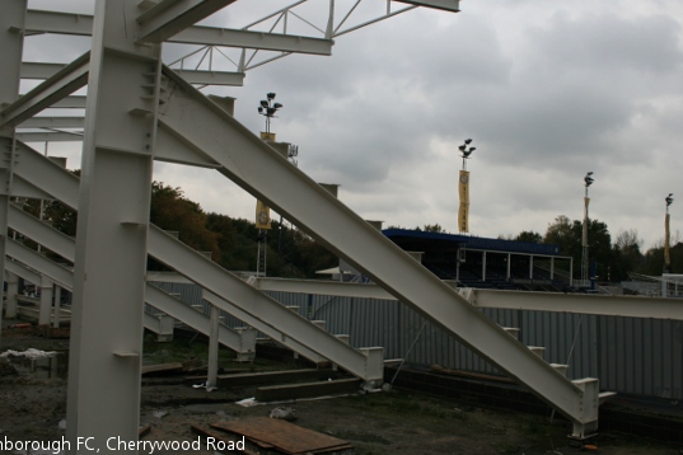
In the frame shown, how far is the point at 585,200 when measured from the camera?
4585cm

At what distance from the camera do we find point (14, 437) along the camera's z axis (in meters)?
9.62

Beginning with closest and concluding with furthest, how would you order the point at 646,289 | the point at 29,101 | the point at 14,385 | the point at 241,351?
the point at 29,101, the point at 14,385, the point at 241,351, the point at 646,289

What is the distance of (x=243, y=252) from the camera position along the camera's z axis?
67.9m

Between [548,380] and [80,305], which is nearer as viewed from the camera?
[80,305]

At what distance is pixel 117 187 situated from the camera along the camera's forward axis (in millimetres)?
5741

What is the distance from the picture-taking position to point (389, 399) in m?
13.7

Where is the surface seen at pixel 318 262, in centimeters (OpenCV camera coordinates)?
(-255, 392, 7118)

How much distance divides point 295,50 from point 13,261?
1678 cm

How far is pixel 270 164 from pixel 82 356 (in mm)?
2611

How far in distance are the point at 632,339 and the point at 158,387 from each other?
1015 cm

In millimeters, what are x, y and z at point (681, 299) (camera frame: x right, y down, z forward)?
(5186, 1098, 9542)

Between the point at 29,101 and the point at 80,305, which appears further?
the point at 29,101

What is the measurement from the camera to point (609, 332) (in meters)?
12.5

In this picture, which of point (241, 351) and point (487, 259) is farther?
point (487, 259)

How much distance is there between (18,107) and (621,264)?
80800mm

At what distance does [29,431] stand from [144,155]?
6513 mm

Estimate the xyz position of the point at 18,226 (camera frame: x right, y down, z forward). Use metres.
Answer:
(-6.77, -0.01, 13.50)

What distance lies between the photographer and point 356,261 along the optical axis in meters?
7.46

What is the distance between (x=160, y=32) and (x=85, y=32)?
866cm

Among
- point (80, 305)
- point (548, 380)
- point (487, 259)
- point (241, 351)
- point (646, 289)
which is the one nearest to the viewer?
point (80, 305)

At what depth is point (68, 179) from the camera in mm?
9529

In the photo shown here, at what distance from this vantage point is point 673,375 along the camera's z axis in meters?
11.4
